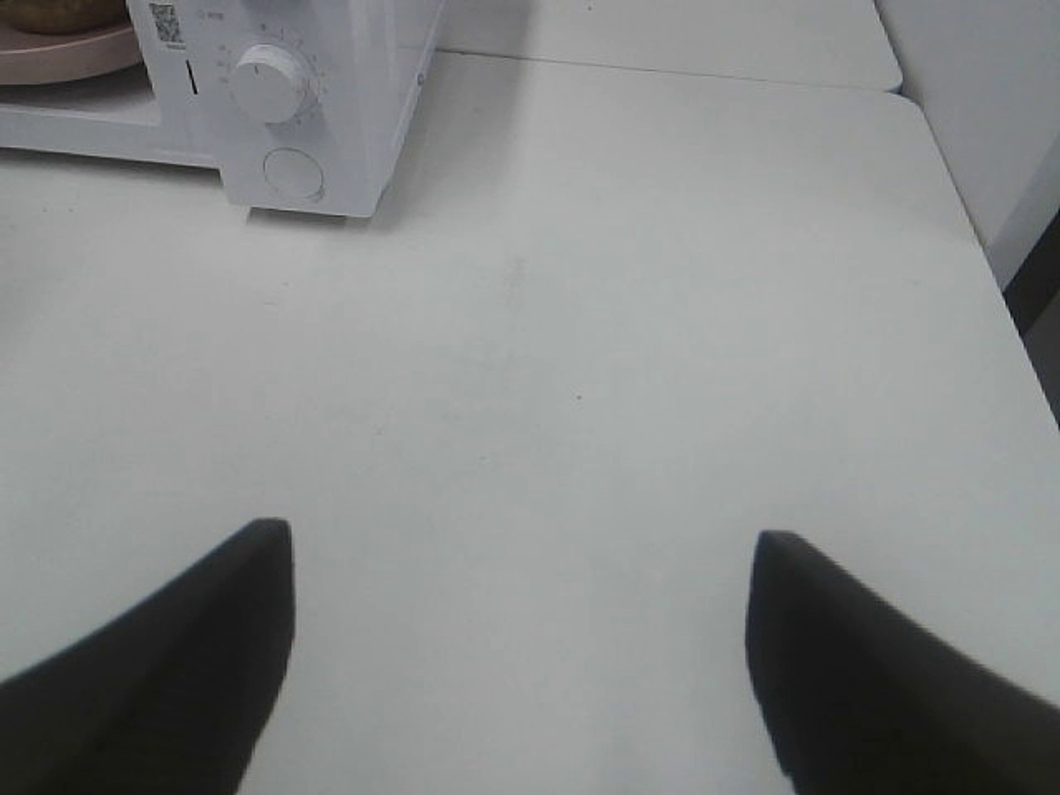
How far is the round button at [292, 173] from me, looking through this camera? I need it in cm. 48.7 cm
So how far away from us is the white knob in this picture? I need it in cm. 42.7 cm
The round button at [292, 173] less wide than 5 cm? yes
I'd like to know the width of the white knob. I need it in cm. 4.1 cm
